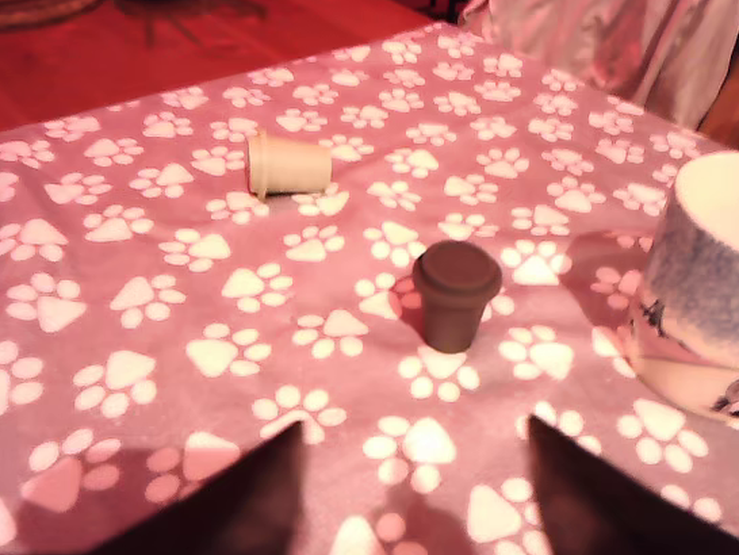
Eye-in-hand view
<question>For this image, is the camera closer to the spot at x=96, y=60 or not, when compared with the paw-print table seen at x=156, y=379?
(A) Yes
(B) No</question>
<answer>B</answer>
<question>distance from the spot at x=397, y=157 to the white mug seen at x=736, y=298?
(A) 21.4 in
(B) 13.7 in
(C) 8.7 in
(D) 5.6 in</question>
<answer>C</answer>
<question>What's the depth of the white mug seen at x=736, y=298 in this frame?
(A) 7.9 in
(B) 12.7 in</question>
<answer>A</answer>
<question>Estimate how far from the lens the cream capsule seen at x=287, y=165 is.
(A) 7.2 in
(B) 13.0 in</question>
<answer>B</answer>
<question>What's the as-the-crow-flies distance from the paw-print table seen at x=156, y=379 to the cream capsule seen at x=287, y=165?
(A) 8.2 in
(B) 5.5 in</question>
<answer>B</answer>
